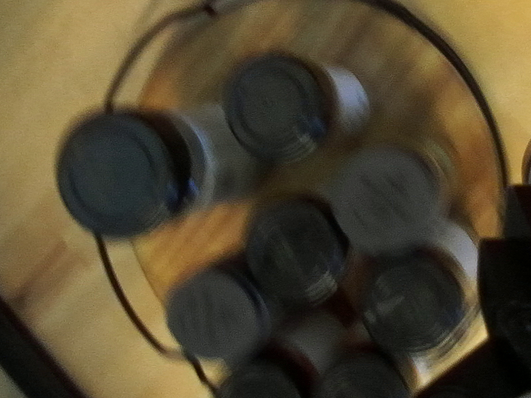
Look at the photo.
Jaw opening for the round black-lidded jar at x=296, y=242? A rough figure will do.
approximately 4 centimeters
